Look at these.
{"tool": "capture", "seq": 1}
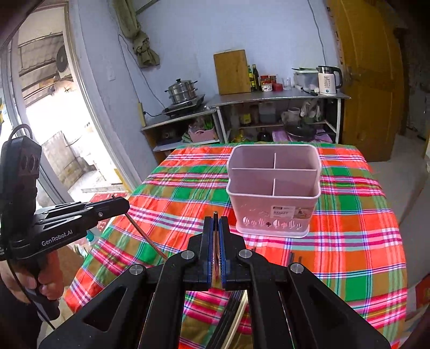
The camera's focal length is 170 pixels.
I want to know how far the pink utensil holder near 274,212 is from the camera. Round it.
25 cm

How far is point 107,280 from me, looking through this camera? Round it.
27 cm

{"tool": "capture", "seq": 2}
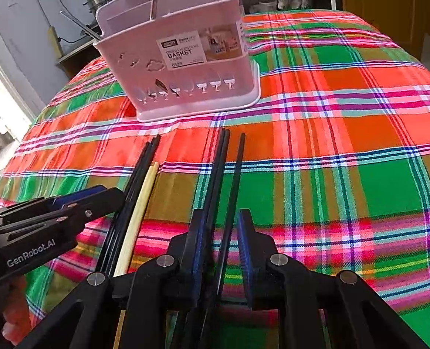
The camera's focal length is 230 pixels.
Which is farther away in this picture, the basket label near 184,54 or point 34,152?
point 34,152

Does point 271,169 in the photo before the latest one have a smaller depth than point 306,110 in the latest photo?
no

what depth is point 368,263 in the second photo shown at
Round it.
11 cm

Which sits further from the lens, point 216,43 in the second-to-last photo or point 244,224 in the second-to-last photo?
point 216,43 in the second-to-last photo

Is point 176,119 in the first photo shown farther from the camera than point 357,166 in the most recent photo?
yes

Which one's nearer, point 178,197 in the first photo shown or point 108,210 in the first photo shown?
point 108,210 in the first photo shown

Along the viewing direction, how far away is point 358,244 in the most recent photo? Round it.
11 cm

